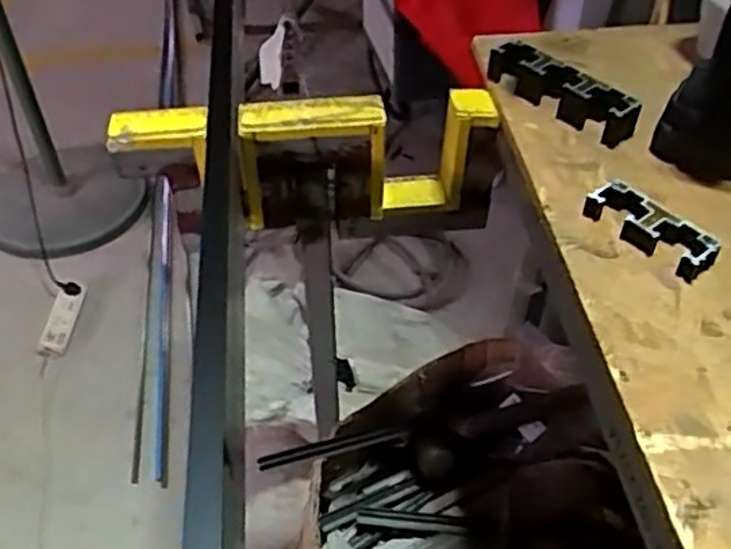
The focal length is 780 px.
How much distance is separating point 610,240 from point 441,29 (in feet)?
2.993

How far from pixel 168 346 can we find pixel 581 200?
130.6 cm

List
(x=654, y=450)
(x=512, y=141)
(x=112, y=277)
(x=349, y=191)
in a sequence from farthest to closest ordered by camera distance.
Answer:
(x=112, y=277), (x=349, y=191), (x=512, y=141), (x=654, y=450)

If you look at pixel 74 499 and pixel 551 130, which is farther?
pixel 74 499

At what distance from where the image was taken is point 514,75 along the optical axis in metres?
0.677

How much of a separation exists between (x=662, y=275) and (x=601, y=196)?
0.073m

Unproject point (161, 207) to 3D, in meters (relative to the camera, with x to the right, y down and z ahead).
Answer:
(-0.536, -0.176, 2.039)

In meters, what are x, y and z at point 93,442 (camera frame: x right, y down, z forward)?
(-0.532, 0.330, 1.523)

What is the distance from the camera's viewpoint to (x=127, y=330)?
1.741 meters

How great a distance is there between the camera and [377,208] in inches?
28.91

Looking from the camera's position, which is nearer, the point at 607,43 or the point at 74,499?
the point at 607,43

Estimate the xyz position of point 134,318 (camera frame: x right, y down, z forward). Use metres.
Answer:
(-0.526, 0.100, 1.766)

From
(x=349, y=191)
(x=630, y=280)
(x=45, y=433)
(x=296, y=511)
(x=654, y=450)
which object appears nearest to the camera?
(x=654, y=450)

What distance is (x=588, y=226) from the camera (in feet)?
1.813

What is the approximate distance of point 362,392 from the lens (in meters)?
1.268

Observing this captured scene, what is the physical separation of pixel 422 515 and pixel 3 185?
1546 mm

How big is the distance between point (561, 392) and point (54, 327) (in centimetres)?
113.4

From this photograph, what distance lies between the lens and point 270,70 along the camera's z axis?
145.6cm

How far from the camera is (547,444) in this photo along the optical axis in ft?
3.432

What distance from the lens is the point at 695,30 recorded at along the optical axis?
2.409 ft

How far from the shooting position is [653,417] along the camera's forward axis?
17.34 inches

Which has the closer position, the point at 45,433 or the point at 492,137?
the point at 492,137

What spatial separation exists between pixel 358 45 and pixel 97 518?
1396mm
